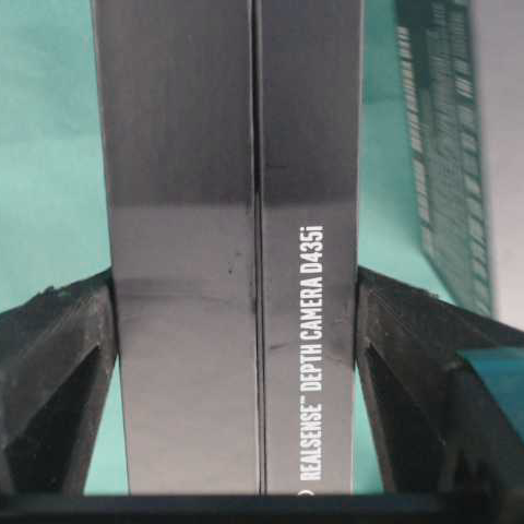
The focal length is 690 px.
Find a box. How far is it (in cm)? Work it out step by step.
Pixel: (231, 273)
Edge pixels: (111, 247), (357, 247)
Apparent span = 357 − 111 = 246 px
Real span ≈ 5.1 cm
Distance from the camera = focal length × real span ÷ apparent span = 690 × 5.1 ÷ 246 = 14.3 cm
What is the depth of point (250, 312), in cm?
14.8
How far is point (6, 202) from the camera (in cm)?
30.5
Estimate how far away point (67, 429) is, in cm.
13.1
